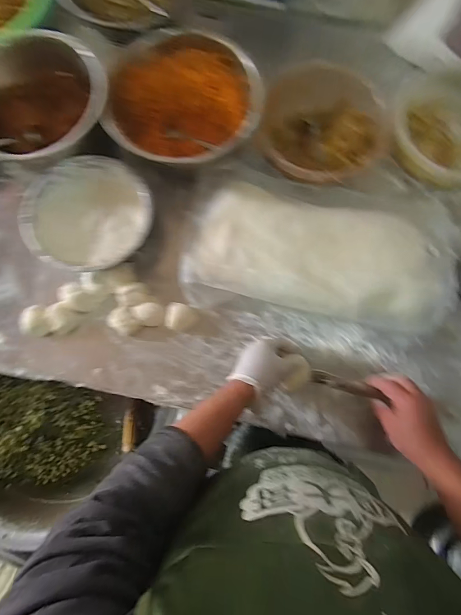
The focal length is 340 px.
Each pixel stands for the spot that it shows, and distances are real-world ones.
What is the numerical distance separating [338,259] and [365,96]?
324mm

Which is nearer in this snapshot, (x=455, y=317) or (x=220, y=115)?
(x=455, y=317)

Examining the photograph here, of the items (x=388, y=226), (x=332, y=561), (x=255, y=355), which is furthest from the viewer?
(x=388, y=226)

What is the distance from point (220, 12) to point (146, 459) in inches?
40.33

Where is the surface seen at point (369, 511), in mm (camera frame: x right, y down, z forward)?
(132, 194, 316)

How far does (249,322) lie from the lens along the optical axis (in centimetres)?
64.8

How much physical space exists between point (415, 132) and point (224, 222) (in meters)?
0.443

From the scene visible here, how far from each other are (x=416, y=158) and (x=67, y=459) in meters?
1.091

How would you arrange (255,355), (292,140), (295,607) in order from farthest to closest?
(292,140) → (255,355) → (295,607)

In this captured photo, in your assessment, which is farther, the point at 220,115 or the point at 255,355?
the point at 220,115

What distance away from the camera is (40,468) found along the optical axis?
89.9 cm

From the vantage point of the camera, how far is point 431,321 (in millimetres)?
604

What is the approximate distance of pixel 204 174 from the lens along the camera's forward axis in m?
0.669

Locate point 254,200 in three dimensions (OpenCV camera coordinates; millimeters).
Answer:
(46, -200, 631)

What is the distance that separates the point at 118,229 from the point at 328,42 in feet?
2.602

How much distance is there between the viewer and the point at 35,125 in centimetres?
66.5

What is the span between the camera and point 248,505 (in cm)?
32.6

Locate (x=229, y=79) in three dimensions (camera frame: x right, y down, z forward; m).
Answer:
(-0.002, -0.447, 0.664)

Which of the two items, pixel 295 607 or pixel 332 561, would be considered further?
pixel 332 561

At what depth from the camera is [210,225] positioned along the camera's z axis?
0.625 m

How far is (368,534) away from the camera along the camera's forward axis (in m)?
0.284

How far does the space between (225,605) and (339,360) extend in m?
0.469

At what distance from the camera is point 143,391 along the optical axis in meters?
0.626
